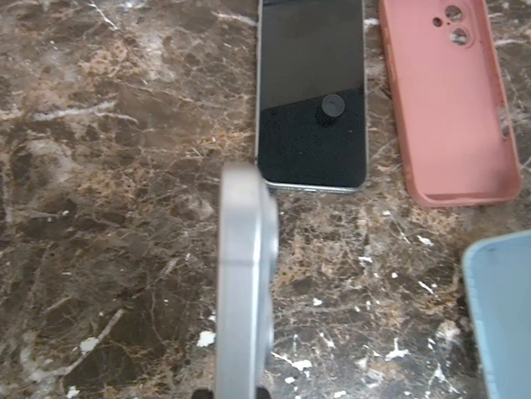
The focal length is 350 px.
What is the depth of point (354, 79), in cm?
22.6
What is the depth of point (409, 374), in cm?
20.1
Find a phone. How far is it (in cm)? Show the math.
Pixel: (312, 147)
Opposite edges: (258, 77), (364, 77)
Apparent size = 364 - 258 = 106 px
True size ≈ 7.1 cm
Depth = focal length · true size / apparent size = 350 · 7.1 / 106 = 23.4 cm
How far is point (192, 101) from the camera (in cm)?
22.1
